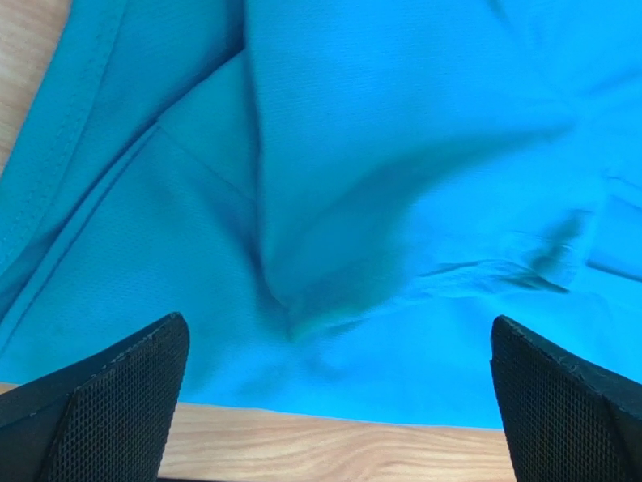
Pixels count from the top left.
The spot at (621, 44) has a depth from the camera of 22.5cm.
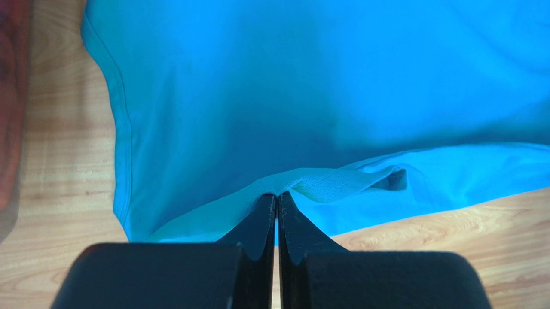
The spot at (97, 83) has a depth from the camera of 22.3cm.
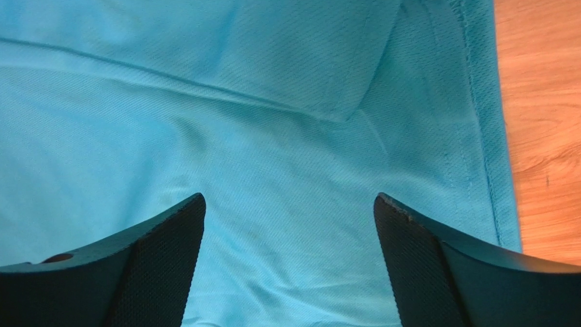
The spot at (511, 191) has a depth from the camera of 15.9cm.
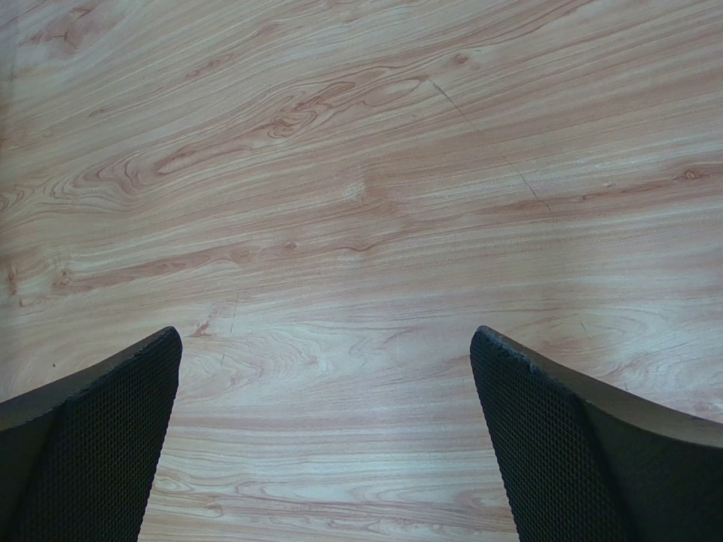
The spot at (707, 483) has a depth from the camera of 5.7cm.
